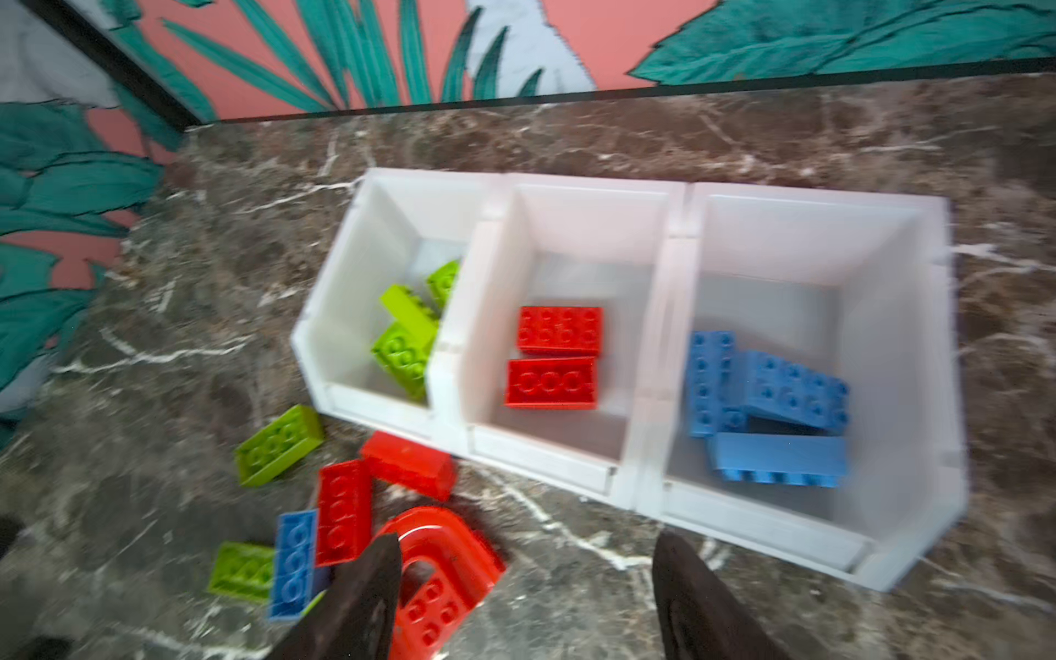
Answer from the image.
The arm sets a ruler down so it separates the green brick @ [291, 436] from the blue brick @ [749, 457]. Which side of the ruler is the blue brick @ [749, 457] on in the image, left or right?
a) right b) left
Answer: a)
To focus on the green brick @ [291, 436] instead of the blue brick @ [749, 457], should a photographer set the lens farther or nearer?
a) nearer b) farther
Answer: b)
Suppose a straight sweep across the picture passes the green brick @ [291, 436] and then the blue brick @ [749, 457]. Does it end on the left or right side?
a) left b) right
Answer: b)
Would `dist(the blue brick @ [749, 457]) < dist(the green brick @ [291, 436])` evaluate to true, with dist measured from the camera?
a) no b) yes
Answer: b)
